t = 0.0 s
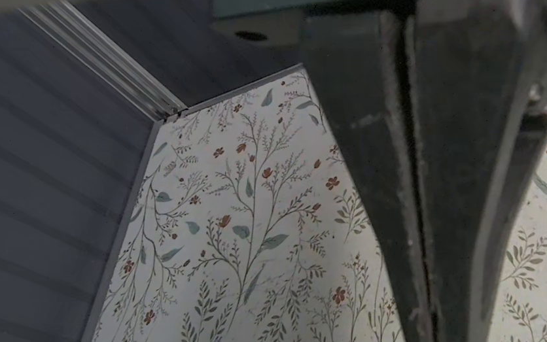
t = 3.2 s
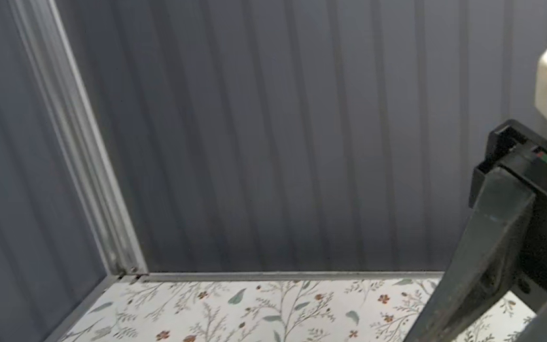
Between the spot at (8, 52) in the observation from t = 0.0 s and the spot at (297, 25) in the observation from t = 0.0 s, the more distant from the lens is the spot at (8, 52) in the observation from t = 0.0 s.
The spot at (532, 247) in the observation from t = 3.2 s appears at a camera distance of 17 cm.
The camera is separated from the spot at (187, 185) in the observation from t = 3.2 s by 76 cm.
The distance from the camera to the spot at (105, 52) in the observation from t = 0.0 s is 78 cm.
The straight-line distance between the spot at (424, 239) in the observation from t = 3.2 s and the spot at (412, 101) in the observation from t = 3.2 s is 22 cm.
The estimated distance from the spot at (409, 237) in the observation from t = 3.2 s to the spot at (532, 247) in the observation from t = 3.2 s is 52 cm.
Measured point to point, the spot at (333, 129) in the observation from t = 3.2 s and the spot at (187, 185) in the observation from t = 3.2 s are 25 cm apart.
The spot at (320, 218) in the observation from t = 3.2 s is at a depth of 71 cm.
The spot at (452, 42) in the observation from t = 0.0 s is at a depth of 7 cm.
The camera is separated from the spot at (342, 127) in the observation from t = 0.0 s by 9 cm.
